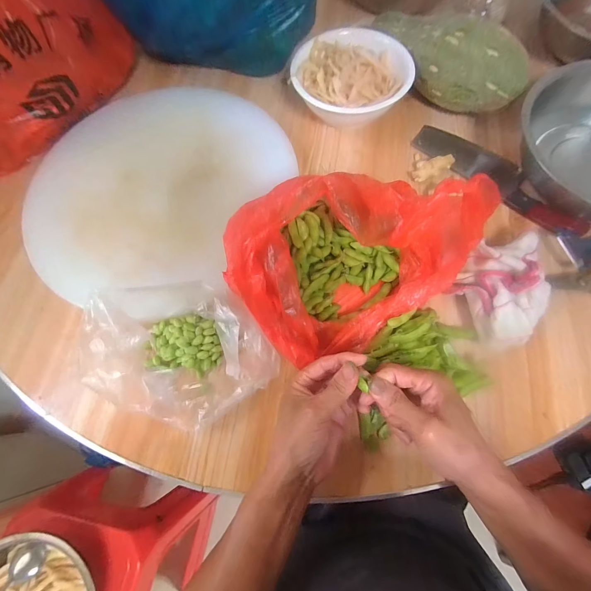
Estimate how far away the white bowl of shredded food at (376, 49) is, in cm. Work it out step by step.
Edges: (289, 77), (415, 77)
True size ≈ 21.3 cm
Apparent size = 415 − 289 = 126 px
Focal length ≈ 290 px
Distance from the camera = focal length × true size / apparent size = 290 × 21.3 / 126 = 49.0 cm
